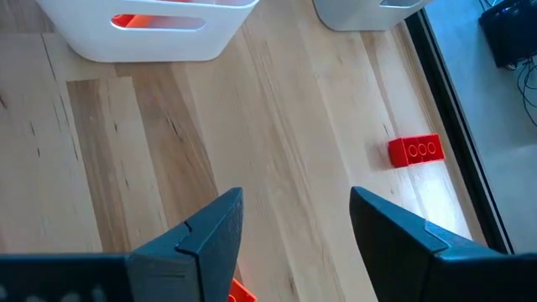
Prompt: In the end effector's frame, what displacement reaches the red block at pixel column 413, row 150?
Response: 14.5 cm right; 5.0 cm down; 18.8 cm forward

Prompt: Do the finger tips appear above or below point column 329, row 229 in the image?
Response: above

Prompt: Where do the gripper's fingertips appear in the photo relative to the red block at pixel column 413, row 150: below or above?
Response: below

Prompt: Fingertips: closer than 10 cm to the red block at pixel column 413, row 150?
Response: no

